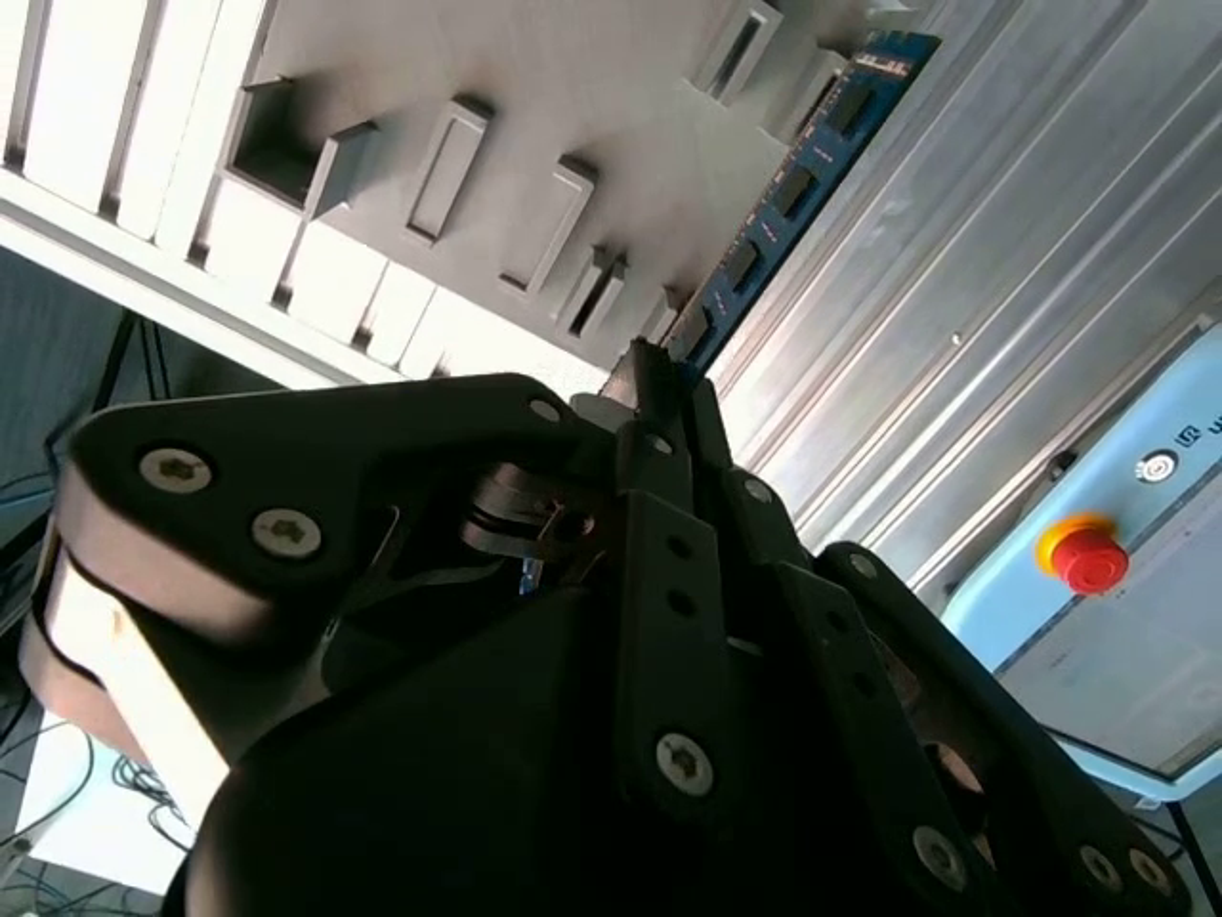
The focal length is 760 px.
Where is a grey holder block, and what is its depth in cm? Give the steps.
Pixel: (455, 142)
Edges: (416, 237), (473, 100)
Apparent span = √((473 - 416)² + (237 - 100)²) = 148 px
Physical span ≈ 5.9 cm
Depth = focal length × physical span / apparent span = 760 × 5.9 / 148 = 30.3 cm
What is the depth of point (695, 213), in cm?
31.5
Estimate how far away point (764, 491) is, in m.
0.136
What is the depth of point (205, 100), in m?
0.305
